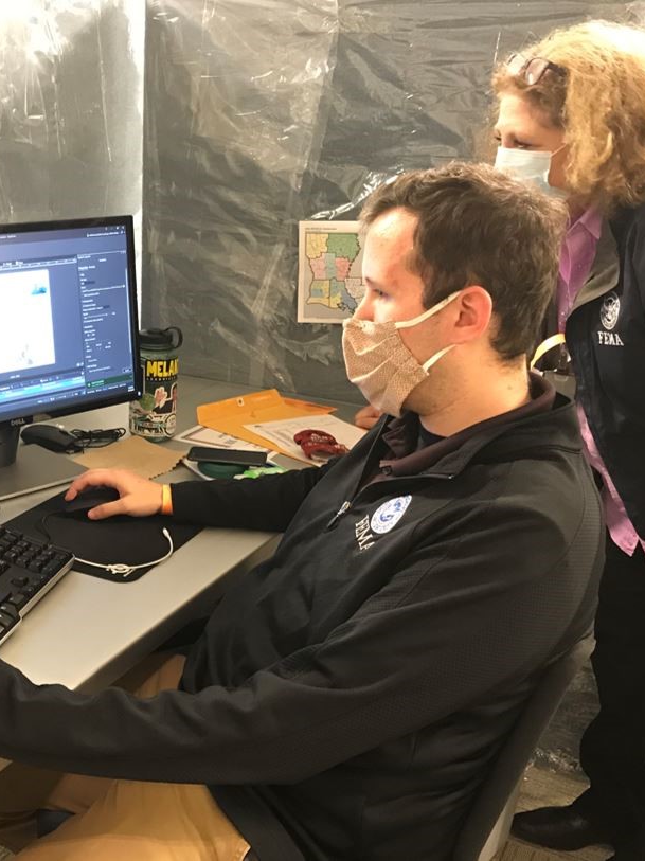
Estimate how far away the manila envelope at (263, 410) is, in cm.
213.9
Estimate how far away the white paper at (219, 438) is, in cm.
194.9
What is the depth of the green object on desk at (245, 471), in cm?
175.0
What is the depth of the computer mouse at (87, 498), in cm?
157.9
